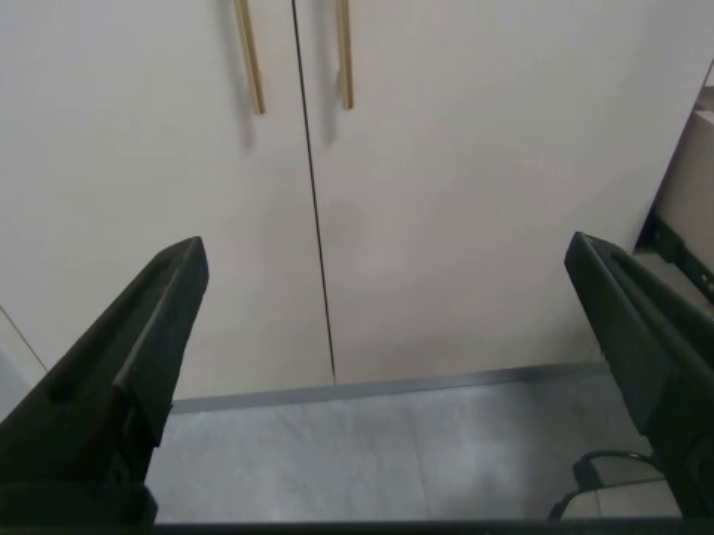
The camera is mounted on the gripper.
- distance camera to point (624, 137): 52.5 centimeters.
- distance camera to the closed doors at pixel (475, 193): 55.4 centimeters.
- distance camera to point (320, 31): 42.0 centimeters.
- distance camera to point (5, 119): 43.5 centimeters.
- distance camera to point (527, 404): 86.9 centimeters.
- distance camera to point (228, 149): 48.3 centimeters.
